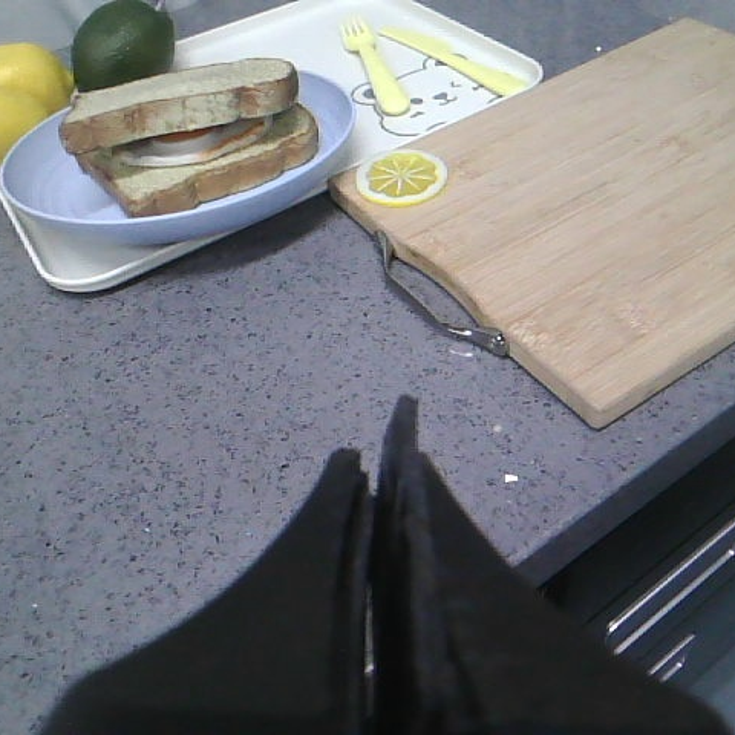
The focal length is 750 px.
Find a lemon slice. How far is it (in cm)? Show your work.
Location: (405, 175)
Endpoints: (356, 179), (446, 179)
Size in the image = 446 - 356 = 90 px
Actual size: about 5.6 cm
Distance = focal length * actual size / size in the image = 750 * 5.6 / 90 = 46.7 cm
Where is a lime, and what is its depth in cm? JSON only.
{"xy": [123, 39], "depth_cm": 56.4}
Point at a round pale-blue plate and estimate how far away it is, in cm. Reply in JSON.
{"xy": [65, 192], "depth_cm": 50.0}
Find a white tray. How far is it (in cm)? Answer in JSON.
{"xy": [256, 29], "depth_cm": 67.3}
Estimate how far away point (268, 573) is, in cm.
8.1
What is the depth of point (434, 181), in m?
0.46
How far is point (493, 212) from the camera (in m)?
0.44
